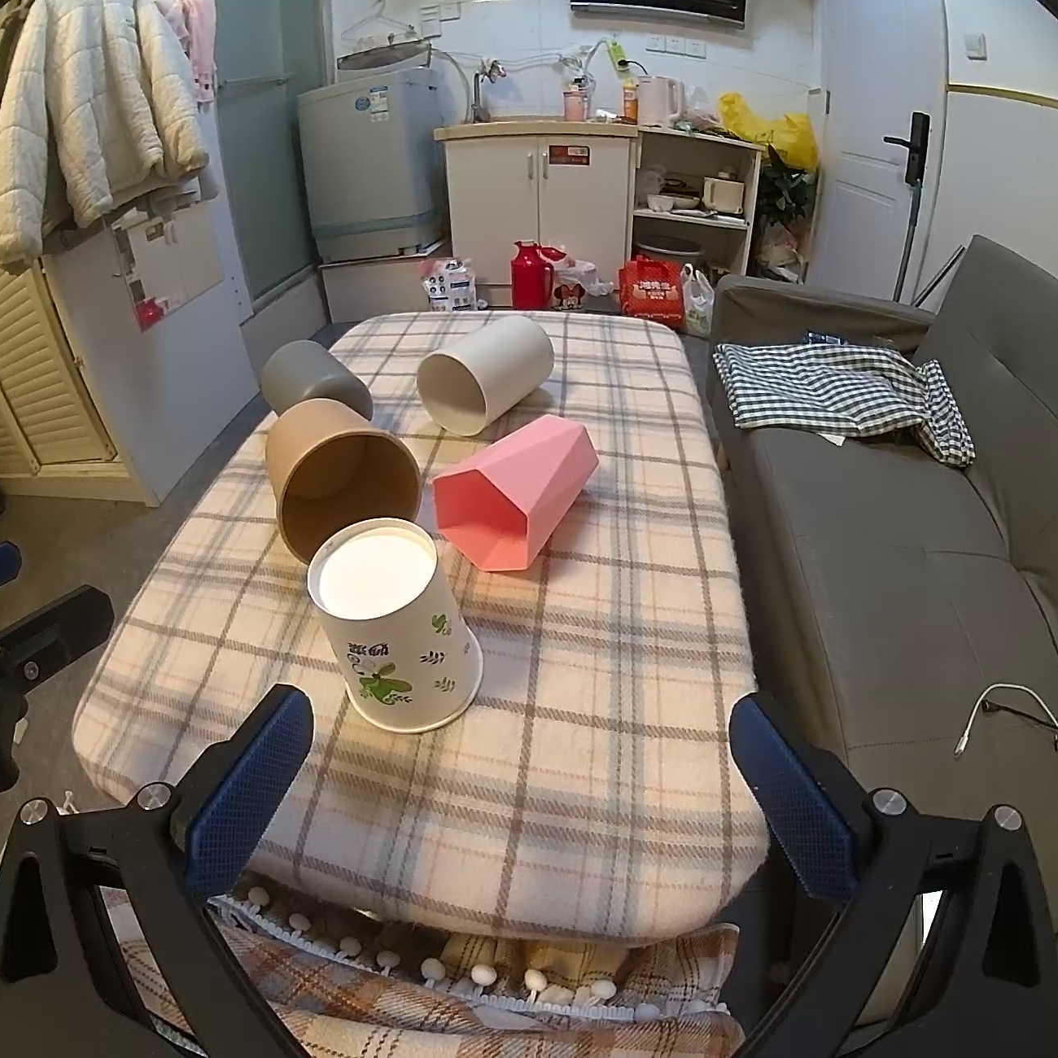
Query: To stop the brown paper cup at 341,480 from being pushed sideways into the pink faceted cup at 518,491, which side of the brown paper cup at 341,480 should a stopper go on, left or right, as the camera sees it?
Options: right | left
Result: right
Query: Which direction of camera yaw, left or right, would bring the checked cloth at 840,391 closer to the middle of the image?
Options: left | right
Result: right
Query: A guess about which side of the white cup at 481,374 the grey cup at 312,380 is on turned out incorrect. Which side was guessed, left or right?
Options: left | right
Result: right
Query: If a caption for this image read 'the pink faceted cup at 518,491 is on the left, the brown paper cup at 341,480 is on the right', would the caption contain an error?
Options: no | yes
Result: yes
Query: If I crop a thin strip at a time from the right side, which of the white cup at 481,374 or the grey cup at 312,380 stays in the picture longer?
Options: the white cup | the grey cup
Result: the grey cup
